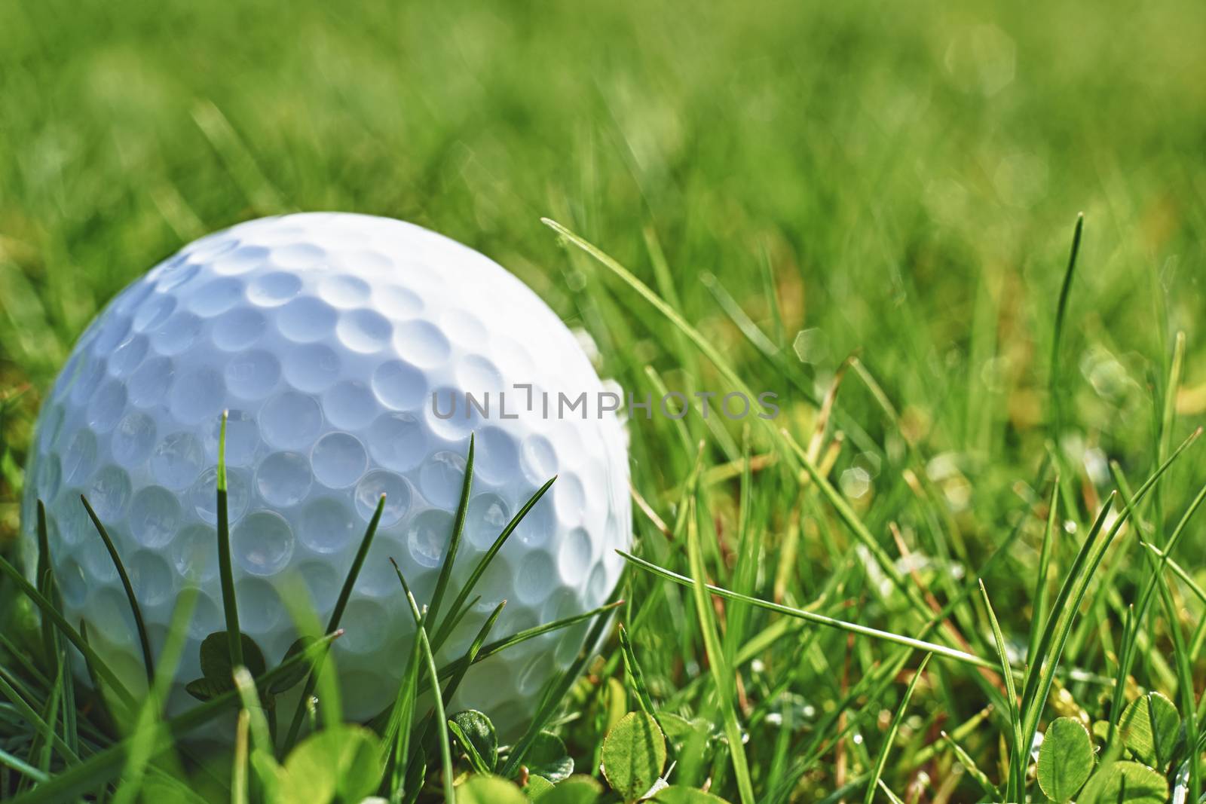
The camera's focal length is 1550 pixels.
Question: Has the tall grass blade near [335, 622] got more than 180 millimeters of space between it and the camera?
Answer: No.

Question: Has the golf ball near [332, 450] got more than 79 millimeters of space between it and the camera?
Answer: Yes.

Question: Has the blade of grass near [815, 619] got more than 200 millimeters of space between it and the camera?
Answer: No.

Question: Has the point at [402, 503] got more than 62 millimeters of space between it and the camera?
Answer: Yes.

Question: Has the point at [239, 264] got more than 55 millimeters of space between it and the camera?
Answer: Yes.

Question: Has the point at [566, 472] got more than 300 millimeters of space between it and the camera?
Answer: No.

